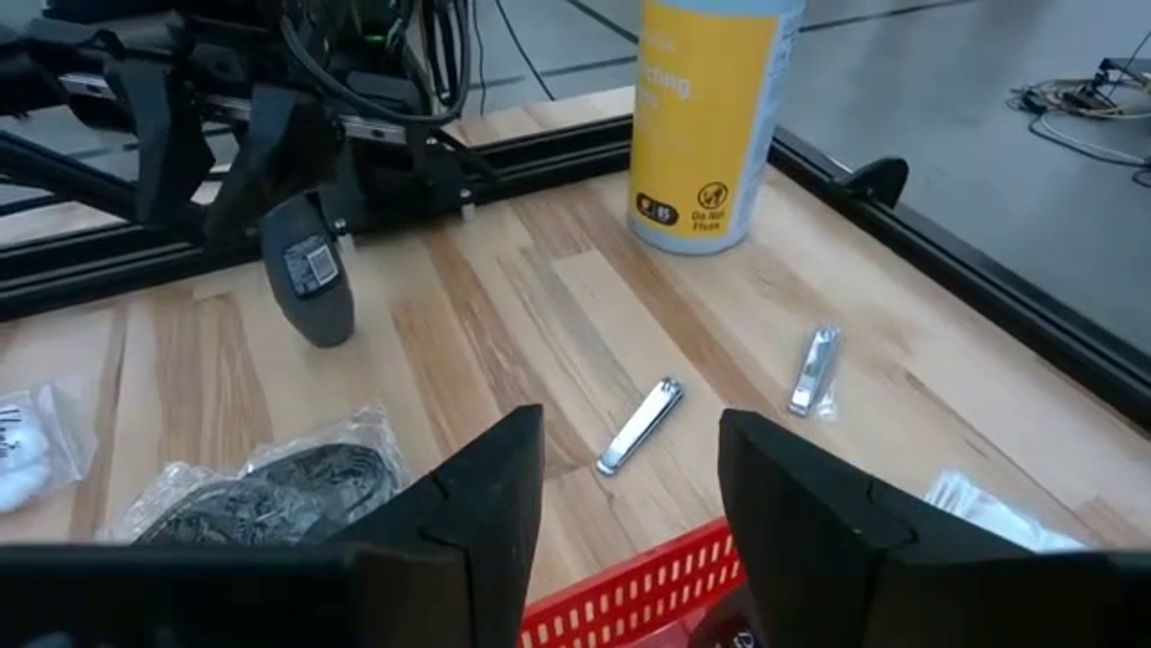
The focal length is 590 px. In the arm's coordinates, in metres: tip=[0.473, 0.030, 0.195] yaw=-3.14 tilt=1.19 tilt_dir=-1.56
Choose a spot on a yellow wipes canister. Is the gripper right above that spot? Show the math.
Yellow wipes canister: at (716, 110)
Spot straight below the gripper: below the image
Gap right in the image ≈ 0.084 m
Gap up in the image ≈ 0.328 m
Image right, in the arm's axes = (cos(yaw), sin(yaw)) = (cos(-3.14), sin(-3.14)) = (-1.000, -0.002)
Image up, in the arm's axes = (-sin(yaw), cos(yaw)) = (0.002, -1.000)
Move = gap right * image right + gap up * image up = 0.084 * (-1.000, -0.002) + 0.328 * (0.002, -1.000) = (-0.083, -0.328) m
New position = tip + move = (0.473, 0.030) + (-0.083, -0.328) = (0.390, -0.298) m
Distance to move = sqrt((-0.083)^2 + (-0.328)^2) = 0.338 m
Lined up (within 0.02 m)? 0.338 >= 0.02, so no
